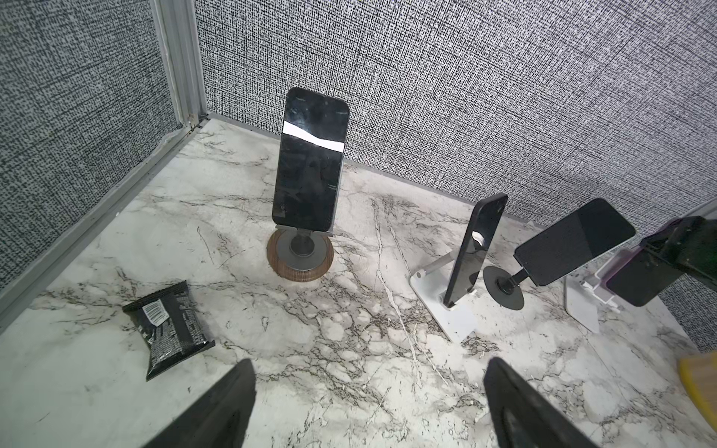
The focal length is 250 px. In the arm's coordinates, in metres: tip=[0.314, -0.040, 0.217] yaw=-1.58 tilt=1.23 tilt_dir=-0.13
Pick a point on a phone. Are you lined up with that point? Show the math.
Phone: pixel (314, 128)
Going straight down, the gripper lands at: (295, 438)
Gap right in the image ≈ -0.044 m (measured in the arm's xy plane; from this camera angle, the point appears right of the landing spot)
Gap up in the image ≈ 0.249 m
Image right, in the arm's axes = (cos(yaw), sin(yaw)) = (cos(-1.58), sin(-1.58)) = (-0.009, -1.000)
Image up, in the arm's axes = (-sin(yaw), cos(yaw)) = (1.000, -0.009)
Move = gap right × image right + gap up × image up = -0.044 × (-0.009, -1.000) + 0.249 × (1.000, -0.009) = (0.249, 0.042) m
Goal = tip + move = (0.314, -0.040) + (0.249, 0.042) = (0.563, 0.002) m
Distance to move = √(0.249² + 0.042²) = 0.253 m
Lined up (within 0.02 m)? 0.253 ≥ 0.02, so no
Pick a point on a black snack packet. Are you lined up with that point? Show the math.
Black snack packet: pixel (163, 314)
Going straight down, the gripper lands at: (295, 438)
Gap right in the image ≈ -0.147 m
Gap up in the image ≈ 0.085 m
Image right, in the arm's axes = (cos(yaw), sin(yaw)) = (cos(-1.58), sin(-1.58)) = (-0.009, -1.000)
Image up, in the arm's axes = (-sin(yaw), cos(yaw)) = (1.000, -0.009)
Move = gap right × image right + gap up × image up = -0.147 × (-0.009, -1.000) + 0.085 × (1.000, -0.009) = (0.086, 0.146) m
Goal = tip + move = (0.314, -0.040) + (0.086, 0.146) = (0.400, 0.106) m
Distance to move = √(0.086² + 0.146²) = 0.169 m
Lined up (within 0.02 m)? 0.169 ≥ 0.02, so no
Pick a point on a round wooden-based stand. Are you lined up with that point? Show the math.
Round wooden-based stand: pixel (310, 262)
Going straight down, the gripper lands at: (295, 438)
Gap right in the image ≈ -0.015 m (measured in the arm's xy plane; from this camera angle, the point appears right of the landing spot)
Gap up in the image ≈ 0.182 m
Image right, in the arm's axes = (cos(yaw), sin(yaw)) = (cos(-1.58), sin(-1.58)) = (-0.009, -1.000)
Image up, in the arm's axes = (-sin(yaw), cos(yaw)) = (1.000, -0.009)
Move = gap right × image right + gap up × image up = -0.015 × (-0.009, -1.000) + 0.182 × (1.000, -0.009) = (0.182, 0.013) m
Goal = tip + move = (0.314, -0.040) + (0.182, 0.013) = (0.496, -0.027) m
Distance to move = √(0.182² + 0.013²) = 0.182 m
Lined up (within 0.02 m)? 0.182 ≥ 0.02, so no
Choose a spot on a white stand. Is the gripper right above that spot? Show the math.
White stand: pixel (456, 319)
Going straight down, the gripper lands at: (295, 438)
Gap right in the image ≈ 0.212 m
Gap up in the image ≈ 0.136 m
Image right, in the arm's axes = (cos(yaw), sin(yaw)) = (cos(-1.58), sin(-1.58)) = (-0.009, -1.000)
Image up, in the arm's axes = (-sin(yaw), cos(yaw)) = (1.000, -0.009)
Move = gap right × image right + gap up × image up = 0.212 × (-0.009, -1.000) + 0.136 × (1.000, -0.009) = (0.134, -0.213) m
Goal = tip + move = (0.314, -0.040) + (0.134, -0.213) = (0.448, -0.253) m
Distance to move = √(0.134² + (-0.213)²) = 0.252 m
Lined up (within 0.02 m)? 0.252 ≥ 0.02, so no
